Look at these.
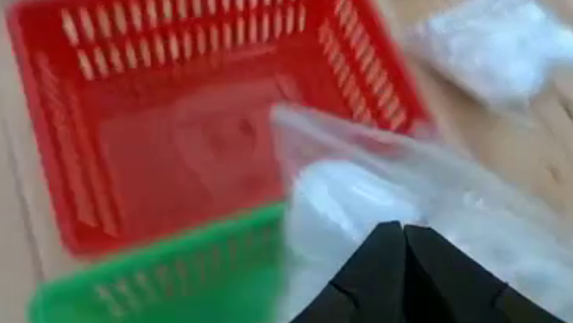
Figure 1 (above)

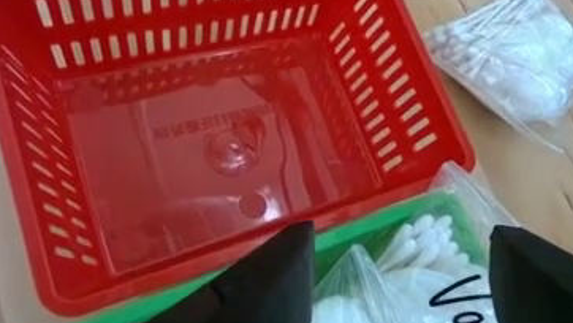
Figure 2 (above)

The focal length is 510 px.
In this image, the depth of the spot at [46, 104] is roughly 20.9 cm.
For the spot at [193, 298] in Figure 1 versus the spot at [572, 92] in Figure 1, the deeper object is the spot at [572, 92] in Figure 1.
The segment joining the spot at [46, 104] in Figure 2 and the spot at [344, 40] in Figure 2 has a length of 12.9 cm.
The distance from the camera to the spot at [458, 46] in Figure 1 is 28.1 cm.
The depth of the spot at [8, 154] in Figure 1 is 25.6 cm.
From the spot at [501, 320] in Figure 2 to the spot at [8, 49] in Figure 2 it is 17.4 cm.
